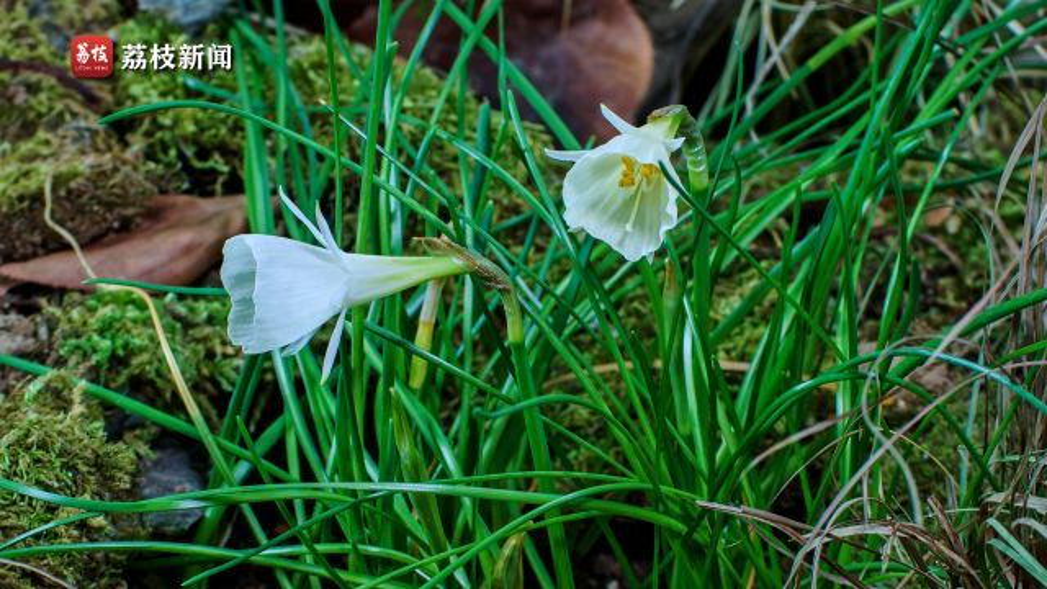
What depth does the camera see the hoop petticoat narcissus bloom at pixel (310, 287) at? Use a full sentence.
The hoop petticoat narcissus bloom at pixel (310, 287) lies at roughly 262 mm from the camera.
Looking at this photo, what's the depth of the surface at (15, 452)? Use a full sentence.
Relative to the camera, the surface at (15, 452) sits at a depth of 304 mm.
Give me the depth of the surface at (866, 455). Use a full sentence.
The distance from the camera to the surface at (866, 455) comes out to 313 mm.
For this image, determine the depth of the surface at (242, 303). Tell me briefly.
The surface at (242, 303) is at a depth of 277 mm.
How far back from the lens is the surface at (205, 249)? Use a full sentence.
The camera sees the surface at (205, 249) at a depth of 372 mm.
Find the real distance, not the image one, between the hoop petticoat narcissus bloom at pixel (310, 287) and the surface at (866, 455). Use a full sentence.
Between the hoop petticoat narcissus bloom at pixel (310, 287) and the surface at (866, 455), the distance is 117 mm.
